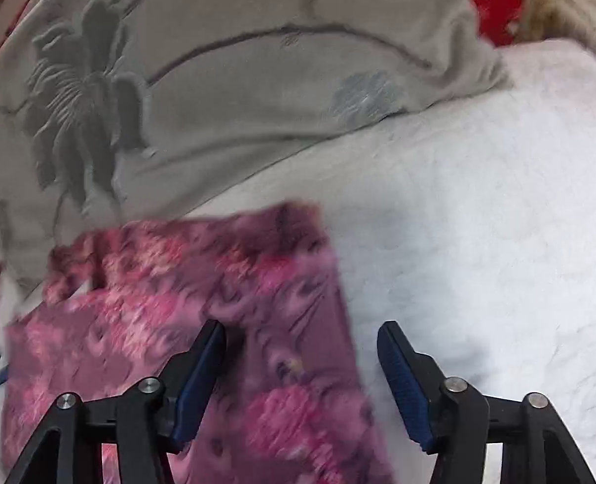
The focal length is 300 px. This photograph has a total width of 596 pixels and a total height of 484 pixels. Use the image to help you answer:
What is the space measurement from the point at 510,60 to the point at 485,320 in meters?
0.214

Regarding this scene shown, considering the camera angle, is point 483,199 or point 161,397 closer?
point 161,397

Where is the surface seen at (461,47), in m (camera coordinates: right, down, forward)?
(0.100, -0.120, 0.137)

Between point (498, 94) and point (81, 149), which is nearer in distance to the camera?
point (498, 94)

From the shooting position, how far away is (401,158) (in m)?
0.165

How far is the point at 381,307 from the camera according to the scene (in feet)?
0.428

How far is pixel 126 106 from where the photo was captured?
6.47 inches

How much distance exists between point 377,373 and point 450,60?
178mm

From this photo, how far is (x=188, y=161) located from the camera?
18.9cm

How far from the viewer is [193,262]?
0.169 metres

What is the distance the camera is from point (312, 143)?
0.192 m

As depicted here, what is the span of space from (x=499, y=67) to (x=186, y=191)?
0.783 feet

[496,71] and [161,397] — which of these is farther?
[496,71]

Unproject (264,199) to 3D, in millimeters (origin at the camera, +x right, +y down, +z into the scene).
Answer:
(-21, -27, 189)

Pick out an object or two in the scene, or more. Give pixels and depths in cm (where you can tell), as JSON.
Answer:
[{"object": "garment", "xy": [204, 284]}, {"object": "embroidered flower", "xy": [91, 102], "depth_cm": 16.2}, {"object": "white quilt", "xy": [515, 205], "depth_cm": 12.3}]

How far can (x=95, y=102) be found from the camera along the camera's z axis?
6.40 inches

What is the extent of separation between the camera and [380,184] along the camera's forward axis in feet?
0.532
